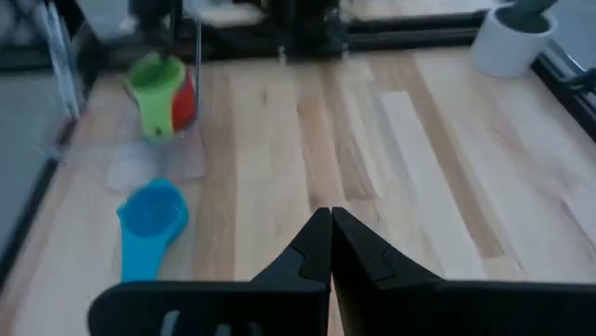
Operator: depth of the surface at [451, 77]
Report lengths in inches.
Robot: Close to 19.5in.
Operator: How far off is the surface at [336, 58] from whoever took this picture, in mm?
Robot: Around 527mm.
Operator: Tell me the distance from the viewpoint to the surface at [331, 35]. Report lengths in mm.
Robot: I'd estimate 502mm.
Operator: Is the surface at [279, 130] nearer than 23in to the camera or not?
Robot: Yes
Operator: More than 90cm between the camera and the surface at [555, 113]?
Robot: No
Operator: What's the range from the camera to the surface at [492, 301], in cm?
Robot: 3.3cm.
